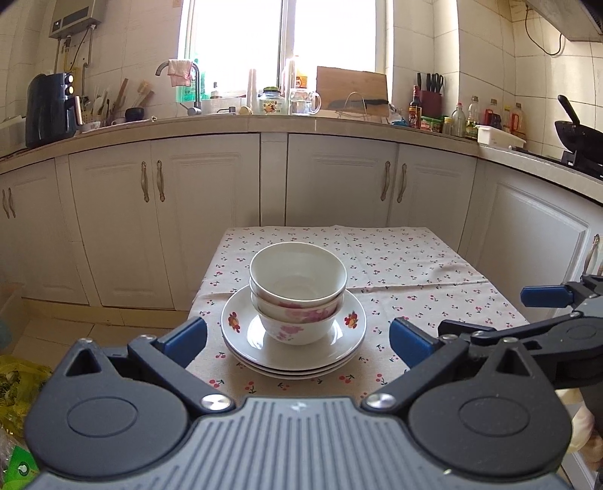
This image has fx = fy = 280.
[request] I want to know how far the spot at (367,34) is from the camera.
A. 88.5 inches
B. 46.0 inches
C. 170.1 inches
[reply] B
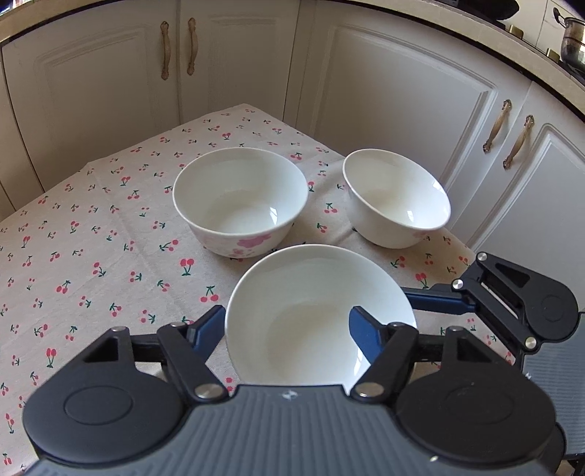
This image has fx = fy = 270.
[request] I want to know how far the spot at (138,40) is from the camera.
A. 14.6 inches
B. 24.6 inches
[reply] A
